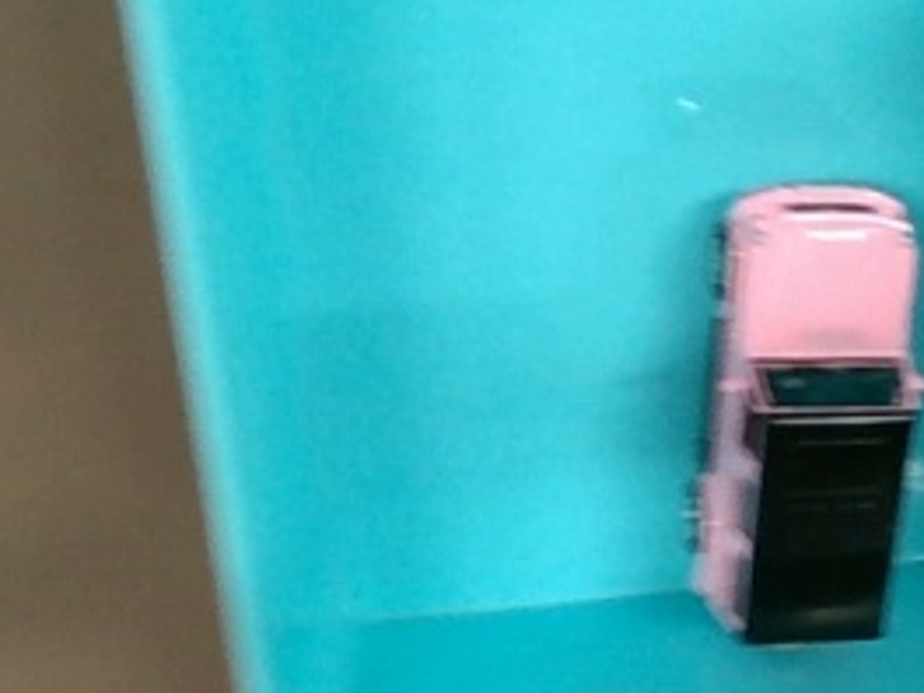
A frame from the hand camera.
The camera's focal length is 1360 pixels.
From which side should air be blown at the jeep to move it toward the photo's middle, left or right?
right
Which way should the jeep slide to reach the nearer side edge of the photo, left or right?
right
